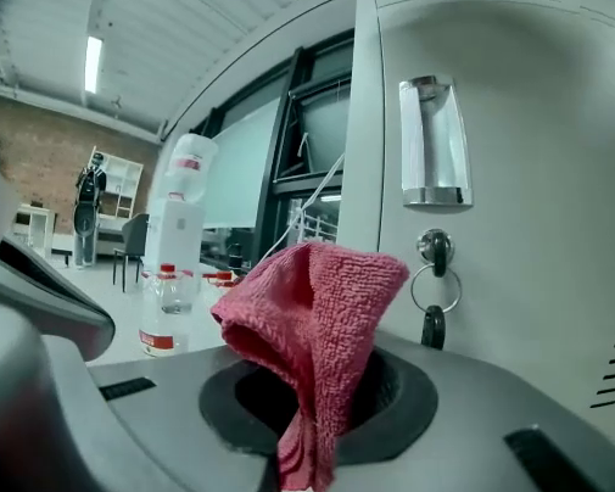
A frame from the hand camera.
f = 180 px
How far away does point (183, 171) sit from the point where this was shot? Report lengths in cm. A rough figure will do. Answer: 100 centimetres.
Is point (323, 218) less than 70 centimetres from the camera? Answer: No.
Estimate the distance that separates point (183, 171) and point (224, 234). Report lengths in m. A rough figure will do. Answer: 0.86 metres.
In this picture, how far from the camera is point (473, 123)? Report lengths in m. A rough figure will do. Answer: 0.08 metres.
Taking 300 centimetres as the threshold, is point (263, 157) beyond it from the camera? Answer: No.
